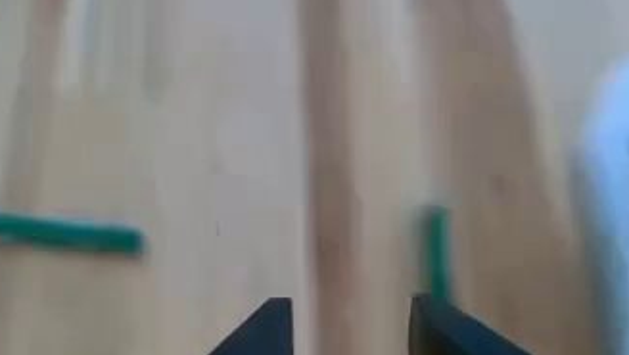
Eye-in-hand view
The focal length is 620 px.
Q1. Report the depth value at point <259, 256>.
A1. 19.3 centimeters.

Q2. Estimate the distance from the camera to point <96, 87>.
A2. 21.3 centimeters.

Q3. Please tell me the depth of point <353, 71> as seen from the camera.
A3. 23.1 centimeters.

Q4. depth from camera for point <349, 225>
A4. 20.3 centimeters.

Q5. Point <543, 52> is how far from the camera?
A5. 24.9 centimeters.

